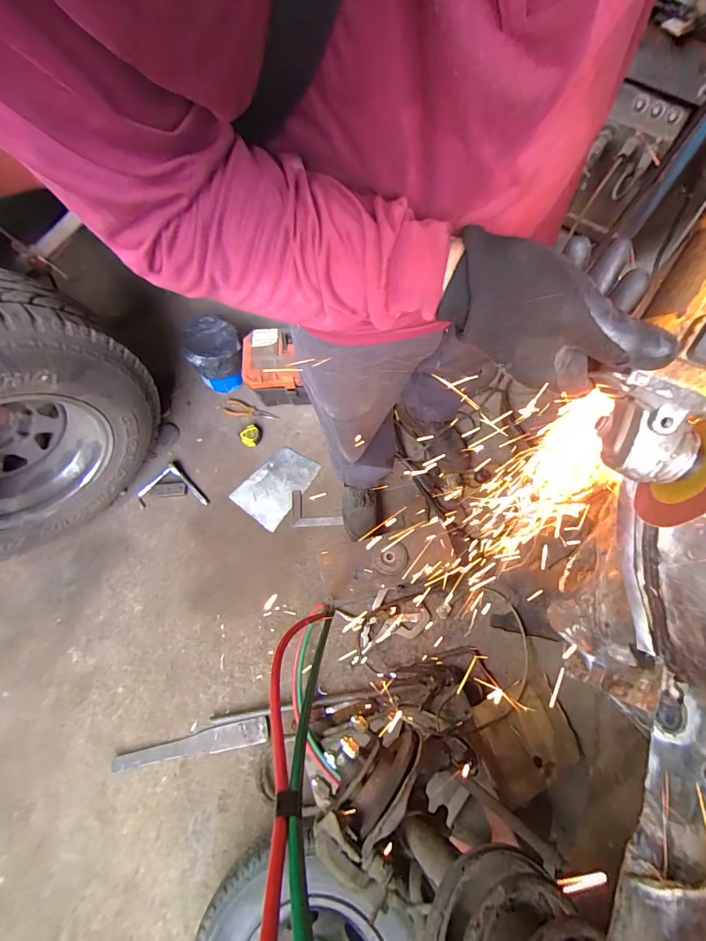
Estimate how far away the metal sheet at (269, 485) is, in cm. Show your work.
Edges: (301, 455), (250, 516)
Real size parallel to the image plane: about 26.2 cm
Apparent size = sqrt((301 - 250)^2 + (516 - 455)^2) = 80 px
Focal length: about 400 px
Depth = focal length * real size / apparent size = 400 * 26.2 / 80 = 131.0 cm
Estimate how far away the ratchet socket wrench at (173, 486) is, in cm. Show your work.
Edges: (136, 498), (208, 498)
Real size parallel to the image plane: about 23.4 cm
Apparent size = 208 - 136 = 72 px
Depth = focal length * real size / apparent size = 400 * 23.4 / 72 = 130.0 cm
